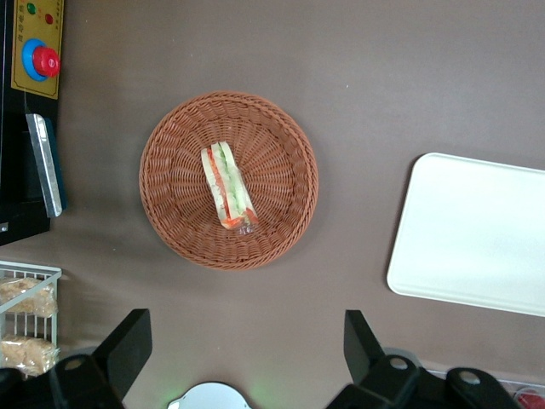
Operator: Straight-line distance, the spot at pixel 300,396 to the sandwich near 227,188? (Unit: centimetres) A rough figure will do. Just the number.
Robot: 47
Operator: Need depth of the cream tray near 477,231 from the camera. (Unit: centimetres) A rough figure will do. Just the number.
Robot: 60
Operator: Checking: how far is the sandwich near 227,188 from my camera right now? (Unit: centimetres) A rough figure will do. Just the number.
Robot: 51
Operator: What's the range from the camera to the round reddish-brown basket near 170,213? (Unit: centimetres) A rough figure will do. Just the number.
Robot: 58
